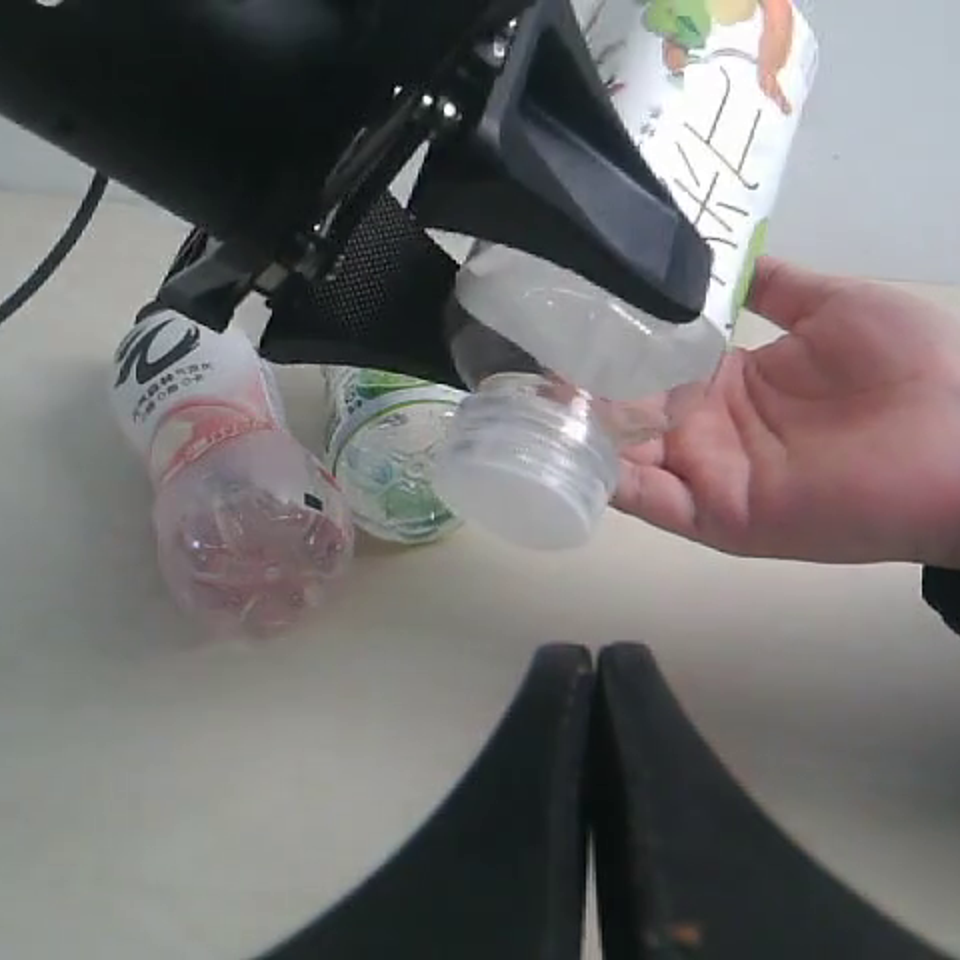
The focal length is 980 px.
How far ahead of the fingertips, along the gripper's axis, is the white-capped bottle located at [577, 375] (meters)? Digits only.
0.100

